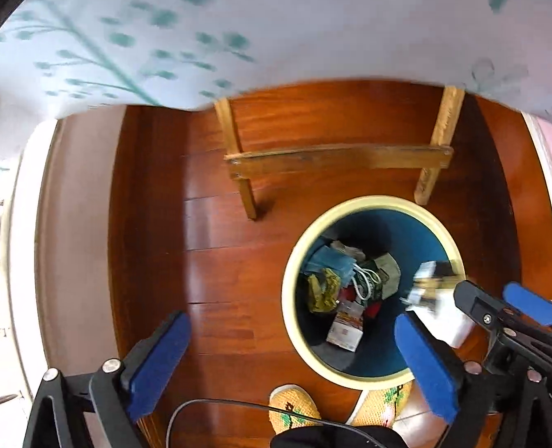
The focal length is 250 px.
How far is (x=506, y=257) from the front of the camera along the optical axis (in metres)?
0.468

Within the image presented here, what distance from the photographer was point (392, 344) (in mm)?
314

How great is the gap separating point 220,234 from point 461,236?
22.75 inches

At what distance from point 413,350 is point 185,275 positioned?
1.745 feet

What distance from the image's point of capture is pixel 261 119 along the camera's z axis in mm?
603

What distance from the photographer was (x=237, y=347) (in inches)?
19.78

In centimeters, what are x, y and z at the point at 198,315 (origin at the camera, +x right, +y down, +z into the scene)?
(-17.5, 20.2, 52.2)

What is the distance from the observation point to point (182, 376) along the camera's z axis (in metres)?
0.498

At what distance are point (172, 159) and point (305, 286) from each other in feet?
1.518

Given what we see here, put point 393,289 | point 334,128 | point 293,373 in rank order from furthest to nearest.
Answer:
point 334,128
point 293,373
point 393,289

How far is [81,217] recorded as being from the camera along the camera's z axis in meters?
0.413

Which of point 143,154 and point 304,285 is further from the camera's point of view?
point 143,154

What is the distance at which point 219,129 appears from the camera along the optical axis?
0.606m

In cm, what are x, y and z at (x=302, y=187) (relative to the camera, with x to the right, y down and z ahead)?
(5.9, -8.0, 55.2)

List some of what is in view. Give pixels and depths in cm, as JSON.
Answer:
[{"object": "tree-print tablecloth", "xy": [250, 27], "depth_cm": 5.7}, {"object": "trash bin", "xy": [291, 277], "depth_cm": 27.6}, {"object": "blue packet", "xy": [328, 263], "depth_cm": 41.3}, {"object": "wood floor", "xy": [217, 252], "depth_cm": 54.4}, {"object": "small printed box", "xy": [344, 330], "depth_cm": 36.1}, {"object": "yellow wrapper", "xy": [324, 289], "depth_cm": 39.4}]

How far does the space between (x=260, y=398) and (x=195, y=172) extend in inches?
21.92

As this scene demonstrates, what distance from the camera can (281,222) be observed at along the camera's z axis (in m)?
0.542

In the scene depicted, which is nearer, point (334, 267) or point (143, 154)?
point (334, 267)
